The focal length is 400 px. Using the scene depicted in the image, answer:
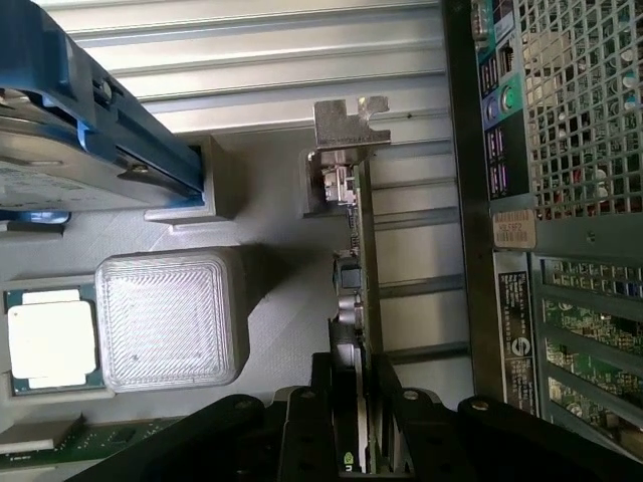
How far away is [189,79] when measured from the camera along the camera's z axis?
224 mm

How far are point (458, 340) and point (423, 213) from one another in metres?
0.076

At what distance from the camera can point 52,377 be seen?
0.655 ft

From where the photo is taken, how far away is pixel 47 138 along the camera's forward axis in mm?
90

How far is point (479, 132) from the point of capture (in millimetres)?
209

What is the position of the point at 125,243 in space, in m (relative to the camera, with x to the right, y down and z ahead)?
(-0.107, -0.001, 0.215)

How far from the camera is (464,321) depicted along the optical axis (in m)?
0.227

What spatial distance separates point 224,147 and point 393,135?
9.6 cm

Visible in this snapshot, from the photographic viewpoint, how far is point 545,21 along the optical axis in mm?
153

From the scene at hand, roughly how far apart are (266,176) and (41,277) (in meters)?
0.135

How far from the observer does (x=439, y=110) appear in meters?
0.226

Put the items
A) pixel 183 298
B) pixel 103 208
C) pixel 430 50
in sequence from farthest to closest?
pixel 430 50
pixel 103 208
pixel 183 298

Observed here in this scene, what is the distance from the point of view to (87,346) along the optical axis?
0.199 meters

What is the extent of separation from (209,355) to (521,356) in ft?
0.625

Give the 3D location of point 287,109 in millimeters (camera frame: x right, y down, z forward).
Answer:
(-19, -77, 225)

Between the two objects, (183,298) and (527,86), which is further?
(527,86)

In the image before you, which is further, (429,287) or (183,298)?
(429,287)

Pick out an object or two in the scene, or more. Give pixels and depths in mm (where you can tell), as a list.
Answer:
- grey tray (272, 332): 218 mm
- upright card (360, 241)
- open case (563, 301): 185 mm
